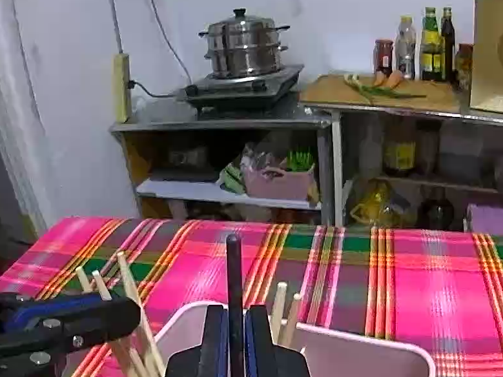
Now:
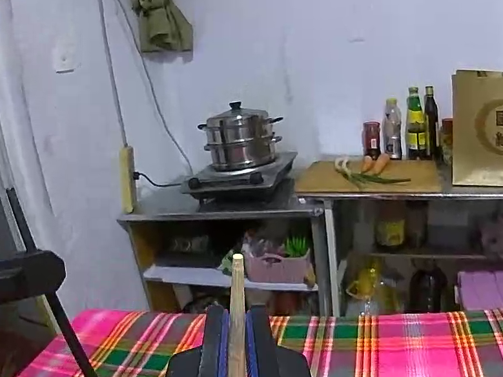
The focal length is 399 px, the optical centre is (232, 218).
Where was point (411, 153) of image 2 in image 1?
[425, 75]
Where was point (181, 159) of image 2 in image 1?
[179, 69]
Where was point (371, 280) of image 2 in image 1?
[377, 205]
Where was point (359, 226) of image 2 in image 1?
[366, 146]
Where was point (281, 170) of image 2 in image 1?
[286, 81]
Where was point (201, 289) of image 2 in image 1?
[197, 204]
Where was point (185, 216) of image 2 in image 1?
[182, 125]
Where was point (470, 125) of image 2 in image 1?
[492, 47]
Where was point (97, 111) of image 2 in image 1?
[91, 17]
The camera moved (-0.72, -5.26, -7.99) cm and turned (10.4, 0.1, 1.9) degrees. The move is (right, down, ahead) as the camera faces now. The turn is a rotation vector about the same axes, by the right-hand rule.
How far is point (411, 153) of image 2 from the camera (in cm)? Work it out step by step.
Same point in image 1: (425, 75)
Lens distortion: too large to triangulate
Estimated depth ≈ 135.0 cm
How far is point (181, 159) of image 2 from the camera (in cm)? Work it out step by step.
Same point in image 1: (179, 69)
Lens distortion: too large to triangulate
Estimated depth ≈ 176.8 cm
